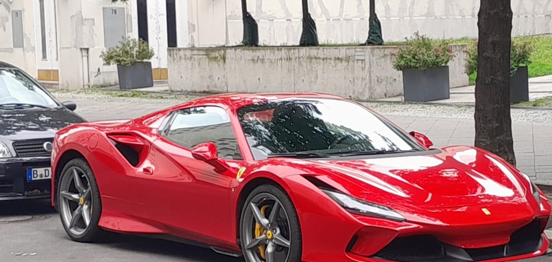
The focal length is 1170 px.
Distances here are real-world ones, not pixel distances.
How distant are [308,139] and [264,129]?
319 mm

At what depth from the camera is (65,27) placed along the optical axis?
33889mm

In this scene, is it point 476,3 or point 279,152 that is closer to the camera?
point 279,152

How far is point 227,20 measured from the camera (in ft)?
120

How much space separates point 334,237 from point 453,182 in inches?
36.1

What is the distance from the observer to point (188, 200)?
829 cm

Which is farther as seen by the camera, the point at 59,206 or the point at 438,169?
the point at 59,206

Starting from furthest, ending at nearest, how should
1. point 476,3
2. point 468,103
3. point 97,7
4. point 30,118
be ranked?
point 476,3 > point 97,7 > point 468,103 > point 30,118

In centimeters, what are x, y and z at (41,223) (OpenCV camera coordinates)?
(-208, 82, 1065)

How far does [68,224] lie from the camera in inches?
379

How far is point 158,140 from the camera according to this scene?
881cm

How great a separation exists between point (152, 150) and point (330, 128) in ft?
4.53

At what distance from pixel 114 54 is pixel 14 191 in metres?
19.8

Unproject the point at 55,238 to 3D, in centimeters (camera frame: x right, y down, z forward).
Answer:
(-180, 88, 979)

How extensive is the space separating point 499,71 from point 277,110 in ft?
9.00

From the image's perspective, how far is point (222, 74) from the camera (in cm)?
2739

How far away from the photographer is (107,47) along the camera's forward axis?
33.7 metres

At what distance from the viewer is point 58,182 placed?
987cm

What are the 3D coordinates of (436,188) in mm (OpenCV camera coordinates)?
(1007, 359, 7305)

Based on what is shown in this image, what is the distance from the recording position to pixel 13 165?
1083 cm

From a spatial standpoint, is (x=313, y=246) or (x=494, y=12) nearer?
(x=313, y=246)

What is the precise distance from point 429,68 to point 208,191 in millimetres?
14890

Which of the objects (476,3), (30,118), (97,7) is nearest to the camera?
(30,118)
